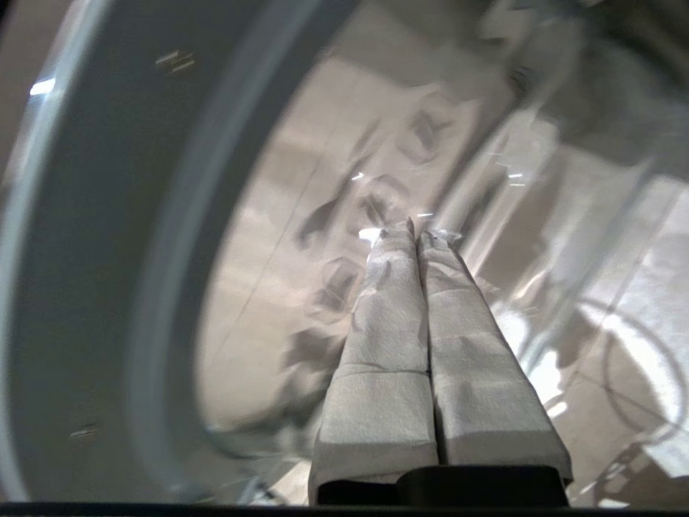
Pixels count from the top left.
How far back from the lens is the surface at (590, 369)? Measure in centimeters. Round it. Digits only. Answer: 79
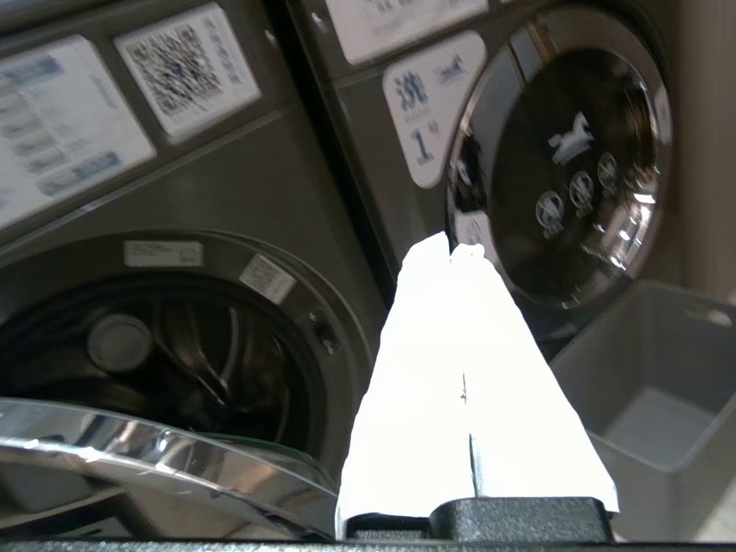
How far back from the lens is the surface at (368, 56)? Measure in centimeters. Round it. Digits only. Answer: 54
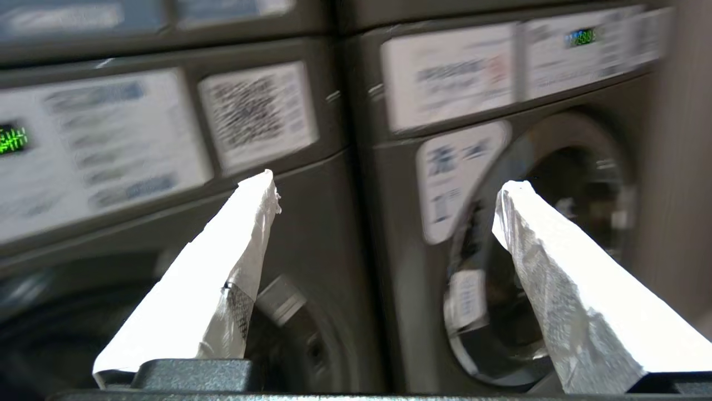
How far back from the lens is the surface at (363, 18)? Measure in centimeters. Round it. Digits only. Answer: 39
